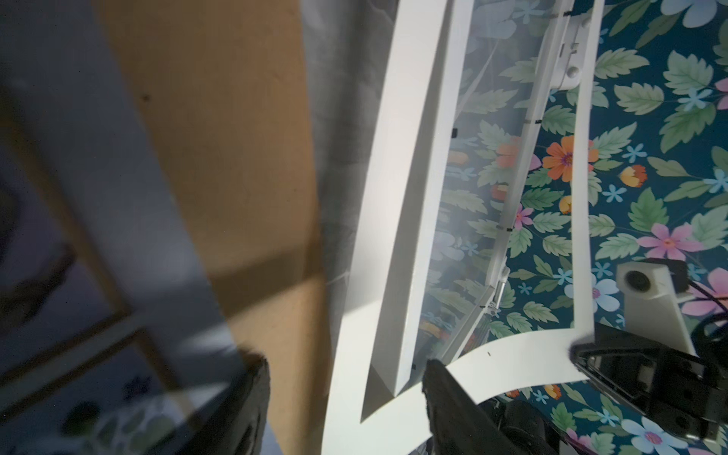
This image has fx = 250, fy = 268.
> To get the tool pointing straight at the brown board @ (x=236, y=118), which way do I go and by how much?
0.029 m to the left and 0.082 m up
